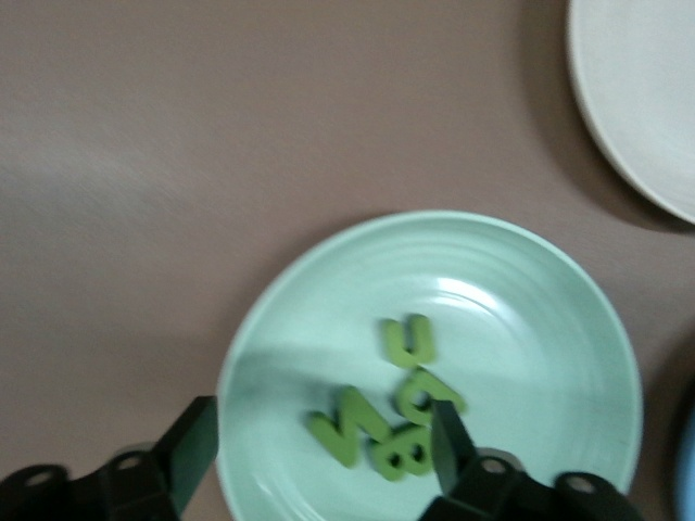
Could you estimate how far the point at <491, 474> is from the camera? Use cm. 10 centimetres.
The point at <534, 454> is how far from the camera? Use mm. 217 millimetres.
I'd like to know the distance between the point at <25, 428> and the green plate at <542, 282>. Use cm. 26 centimetres.
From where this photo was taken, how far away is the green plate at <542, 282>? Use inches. 8 inches.
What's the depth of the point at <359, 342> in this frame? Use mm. 208 millimetres.
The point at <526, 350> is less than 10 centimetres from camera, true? No.
